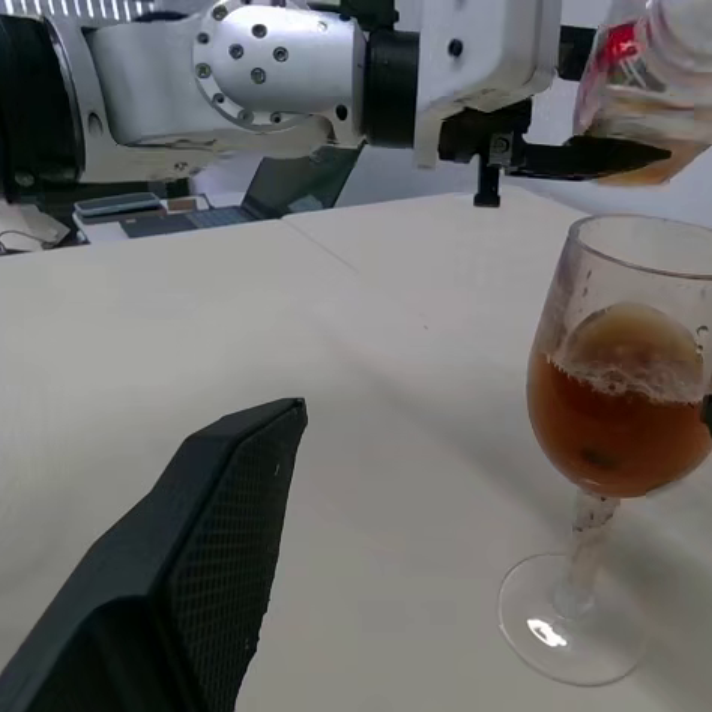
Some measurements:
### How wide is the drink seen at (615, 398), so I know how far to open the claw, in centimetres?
5.9cm

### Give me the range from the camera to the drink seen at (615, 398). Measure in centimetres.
18.0cm

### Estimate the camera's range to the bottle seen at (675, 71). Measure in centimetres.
19.1cm

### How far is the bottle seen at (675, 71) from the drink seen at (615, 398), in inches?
4.3in

